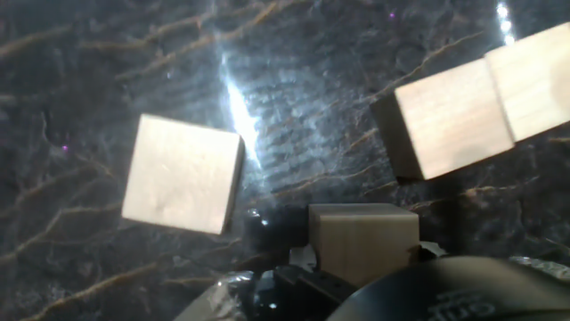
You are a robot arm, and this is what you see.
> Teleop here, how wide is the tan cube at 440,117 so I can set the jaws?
6.4 cm
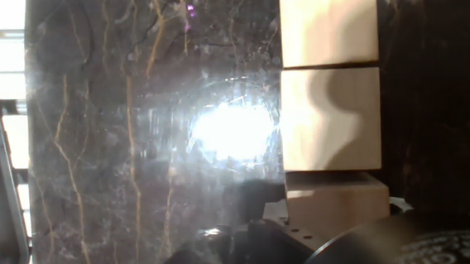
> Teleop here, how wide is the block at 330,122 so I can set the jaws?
4.9 cm
